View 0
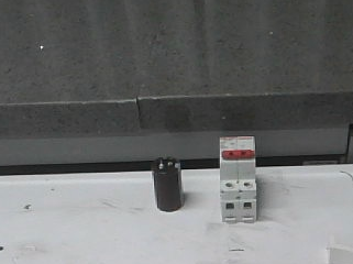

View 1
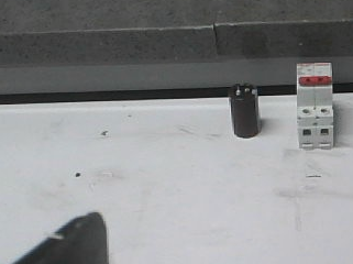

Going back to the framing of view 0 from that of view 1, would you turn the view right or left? right
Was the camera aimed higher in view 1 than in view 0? no
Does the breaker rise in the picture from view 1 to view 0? no
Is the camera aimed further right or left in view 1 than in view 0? left
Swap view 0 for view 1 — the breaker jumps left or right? right
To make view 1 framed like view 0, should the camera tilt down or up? up
